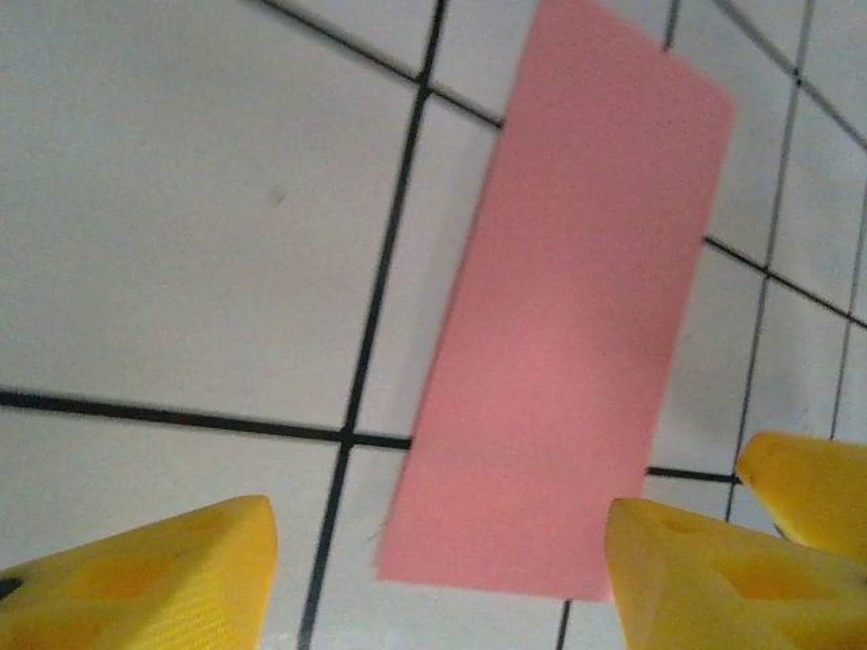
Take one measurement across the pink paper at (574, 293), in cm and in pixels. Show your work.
Actual span ≈ 20.6 cm
Edge pixels: (491, 589), (647, 39)
Span in the image = √((647 − 491)² + (589 − 39)²) = 572 px
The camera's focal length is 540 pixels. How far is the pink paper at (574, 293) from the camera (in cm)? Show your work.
Depth = focal length × actual span ÷ span in the image = 540 × 20.6 ÷ 572 = 19.4 cm
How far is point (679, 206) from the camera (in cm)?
21.6
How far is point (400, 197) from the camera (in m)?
0.148
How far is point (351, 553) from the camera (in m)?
0.145
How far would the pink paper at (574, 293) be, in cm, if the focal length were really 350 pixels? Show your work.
Depth = focal length × actual span ÷ span in the image = 350 × 20.6 ÷ 572 = 12.6 cm
